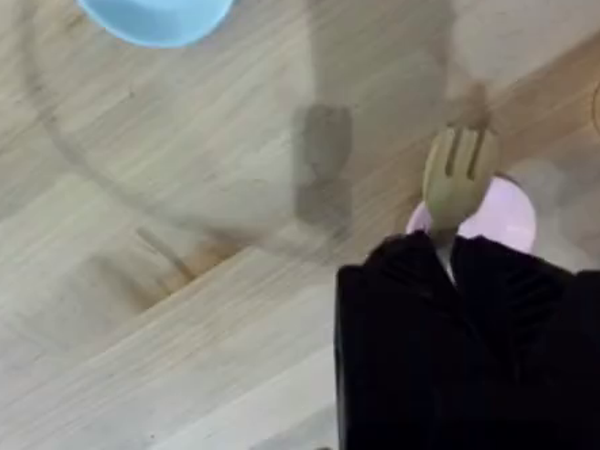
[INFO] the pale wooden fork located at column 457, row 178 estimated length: 4.1 cm
